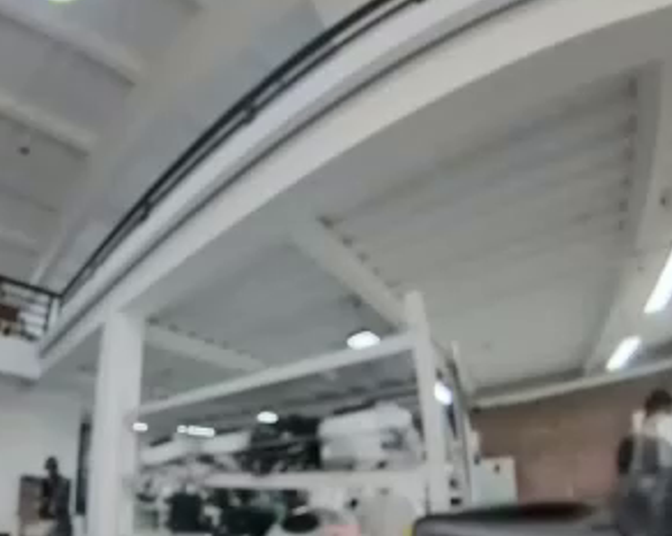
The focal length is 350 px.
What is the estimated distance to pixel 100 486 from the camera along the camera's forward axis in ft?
4.90

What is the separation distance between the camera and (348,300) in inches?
122.45

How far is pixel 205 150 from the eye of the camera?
8.958ft

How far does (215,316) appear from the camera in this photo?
3.04 metres

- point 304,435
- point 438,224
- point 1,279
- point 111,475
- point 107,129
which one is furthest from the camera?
point 107,129

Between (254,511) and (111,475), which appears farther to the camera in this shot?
(111,475)

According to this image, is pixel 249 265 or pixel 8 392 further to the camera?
pixel 8 392

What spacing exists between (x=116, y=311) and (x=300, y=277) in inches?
56.06

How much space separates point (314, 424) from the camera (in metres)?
1.35

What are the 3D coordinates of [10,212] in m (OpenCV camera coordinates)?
(-5.693, -1.495, 4.730)

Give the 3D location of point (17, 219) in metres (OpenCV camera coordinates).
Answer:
(-5.686, -1.367, 4.881)

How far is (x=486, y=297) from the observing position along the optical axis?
3276mm

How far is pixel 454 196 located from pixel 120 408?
2518mm

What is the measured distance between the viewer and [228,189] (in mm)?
1866

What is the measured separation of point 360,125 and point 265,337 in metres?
2.53

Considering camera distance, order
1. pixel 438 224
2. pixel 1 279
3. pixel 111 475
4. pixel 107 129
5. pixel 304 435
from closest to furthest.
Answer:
pixel 304 435
pixel 111 475
pixel 438 224
pixel 1 279
pixel 107 129

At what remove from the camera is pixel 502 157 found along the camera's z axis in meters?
2.00

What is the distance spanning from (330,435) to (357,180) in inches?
43.46

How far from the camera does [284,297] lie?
2961 mm

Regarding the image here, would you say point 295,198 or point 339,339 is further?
point 339,339

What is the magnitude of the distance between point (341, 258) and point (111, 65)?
4260 mm

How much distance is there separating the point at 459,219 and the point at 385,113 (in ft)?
3.65

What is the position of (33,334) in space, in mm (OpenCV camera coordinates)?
(-4035, 663, 3481)
